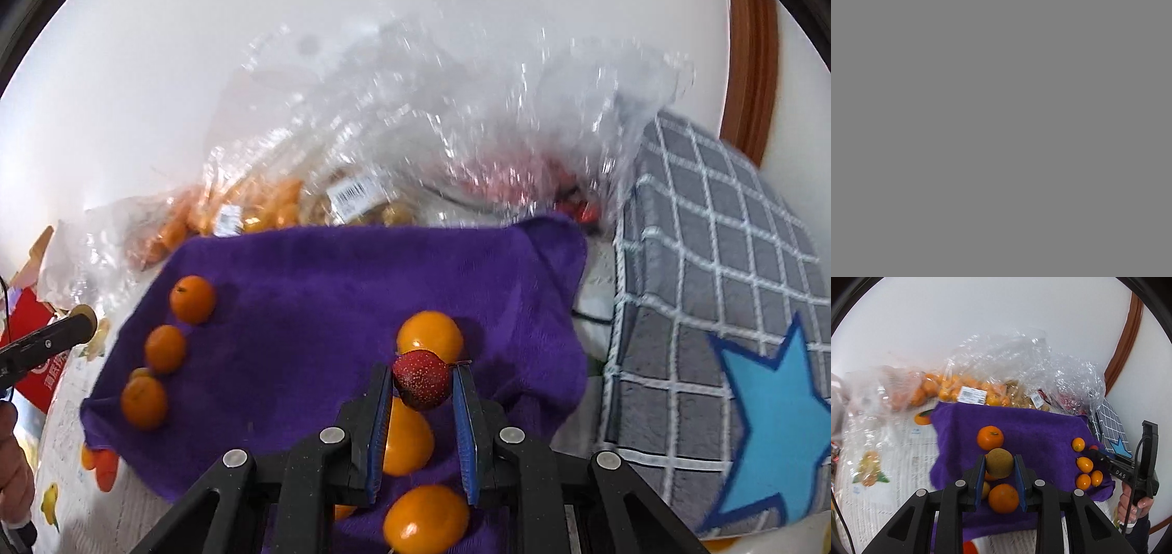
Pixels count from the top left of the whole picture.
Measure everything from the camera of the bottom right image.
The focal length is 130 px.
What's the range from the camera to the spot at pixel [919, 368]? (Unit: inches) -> approx. 10.6 inches
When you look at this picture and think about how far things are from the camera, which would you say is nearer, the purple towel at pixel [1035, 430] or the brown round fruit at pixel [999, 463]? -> the brown round fruit
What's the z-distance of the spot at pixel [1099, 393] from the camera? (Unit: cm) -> approx. 29.0 centimetres
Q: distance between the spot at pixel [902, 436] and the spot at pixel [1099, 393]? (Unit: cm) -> approx. 49.1 centimetres
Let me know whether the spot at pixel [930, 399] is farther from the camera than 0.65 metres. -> no
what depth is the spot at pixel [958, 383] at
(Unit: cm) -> approx. 27.1 centimetres
